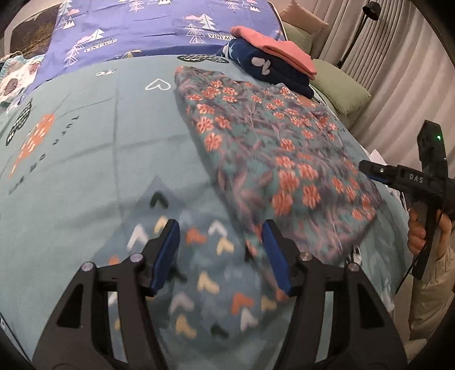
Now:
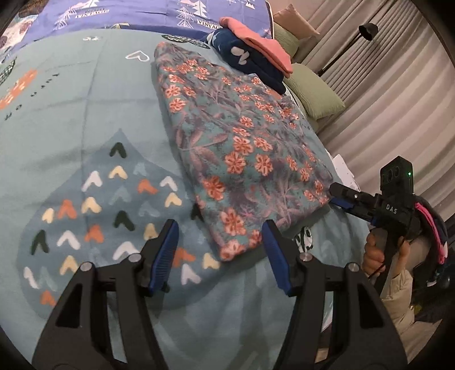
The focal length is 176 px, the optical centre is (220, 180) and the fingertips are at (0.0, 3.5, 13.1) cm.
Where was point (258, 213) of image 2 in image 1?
[311, 247]
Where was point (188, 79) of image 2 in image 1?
[217, 105]
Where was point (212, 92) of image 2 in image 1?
[246, 116]
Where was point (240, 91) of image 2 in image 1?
[273, 108]
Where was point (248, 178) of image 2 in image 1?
[296, 215]
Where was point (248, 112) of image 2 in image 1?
[287, 132]
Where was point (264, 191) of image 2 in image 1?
[313, 223]
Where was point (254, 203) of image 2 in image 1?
[304, 239]
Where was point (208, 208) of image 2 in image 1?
[260, 253]
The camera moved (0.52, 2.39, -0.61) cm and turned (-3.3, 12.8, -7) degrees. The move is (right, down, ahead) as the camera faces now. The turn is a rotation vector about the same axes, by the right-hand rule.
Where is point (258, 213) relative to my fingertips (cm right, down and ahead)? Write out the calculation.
Same point in image 1: (311, 247)
Lens distortion: too large to triangulate
Depth ~ 13.9 cm
Right of the camera = (x - centre x) * depth / focal length = (258 - 220) * 13.9 / 176 = 3.0 cm
Down from the camera = (y - centre y) * depth / focal length = (213 - 180) * 13.9 / 176 = 2.6 cm
From the fingertips = (right, down, depth) - fingertips = (3.0, 2.6, 13.9) - (0.0, 3.5, 13.1) = (3.0, -0.9, 0.8) cm
Would the fingertips close on that exact spot? maybe
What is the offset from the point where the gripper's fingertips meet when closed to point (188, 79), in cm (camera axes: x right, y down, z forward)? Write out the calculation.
Same point in image 1: (217, 105)
Lens distortion: too large to triangulate
Depth ~ 18.6 cm
Right of the camera ~ -3.9 cm
Down from the camera ~ -12.2 cm
From the fingertips = (right, down, depth) - fingertips = (-3.9, -12.2, 18.6) - (0.0, 3.5, 13.1) = (-3.9, -15.7, 5.5) cm
Would the fingertips close on that exact spot? no
